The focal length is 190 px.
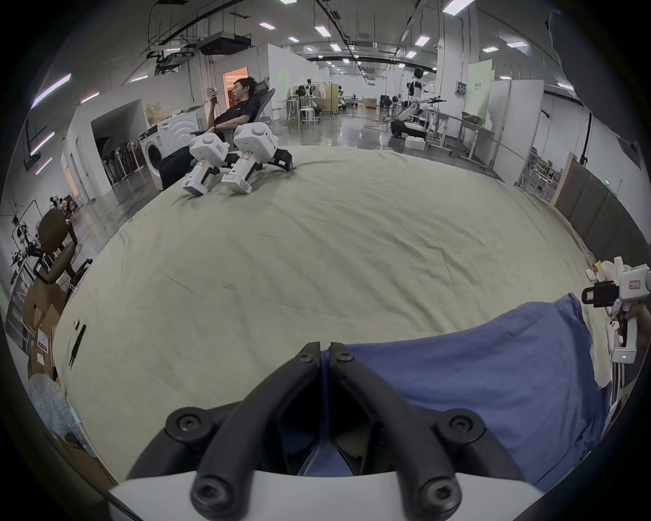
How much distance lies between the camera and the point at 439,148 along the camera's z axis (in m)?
2.824

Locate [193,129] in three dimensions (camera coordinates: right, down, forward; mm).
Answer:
(-1529, -1527, 1522)

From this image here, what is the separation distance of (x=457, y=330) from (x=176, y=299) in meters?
0.405

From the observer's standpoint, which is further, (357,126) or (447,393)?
(357,126)

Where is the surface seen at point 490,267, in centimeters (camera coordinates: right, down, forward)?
(30.4, 1.2, 27.2)

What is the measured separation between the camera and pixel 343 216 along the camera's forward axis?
36.8 centimetres

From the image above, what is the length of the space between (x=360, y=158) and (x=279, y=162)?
29.5 cm

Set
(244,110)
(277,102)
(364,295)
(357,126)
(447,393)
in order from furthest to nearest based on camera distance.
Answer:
(277,102), (357,126), (244,110), (364,295), (447,393)

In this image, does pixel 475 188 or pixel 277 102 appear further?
pixel 277 102

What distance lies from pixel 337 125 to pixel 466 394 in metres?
5.194

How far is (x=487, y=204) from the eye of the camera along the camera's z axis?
44.3cm

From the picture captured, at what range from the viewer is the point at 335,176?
0.508m

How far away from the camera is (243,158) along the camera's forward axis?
1.472 ft

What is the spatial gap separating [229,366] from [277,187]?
42.6 cm

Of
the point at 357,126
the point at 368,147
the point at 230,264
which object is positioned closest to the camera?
the point at 230,264

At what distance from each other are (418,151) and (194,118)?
3197 mm

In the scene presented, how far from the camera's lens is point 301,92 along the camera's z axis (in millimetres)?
4044

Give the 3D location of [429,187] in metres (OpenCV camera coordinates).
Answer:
(0.304, -0.217, 0.486)

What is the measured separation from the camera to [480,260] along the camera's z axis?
0.931 ft

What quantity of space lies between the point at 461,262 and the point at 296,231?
0.298 metres

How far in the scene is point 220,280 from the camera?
26.3 cm

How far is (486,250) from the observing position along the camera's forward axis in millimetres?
304

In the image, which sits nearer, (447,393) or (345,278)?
(447,393)
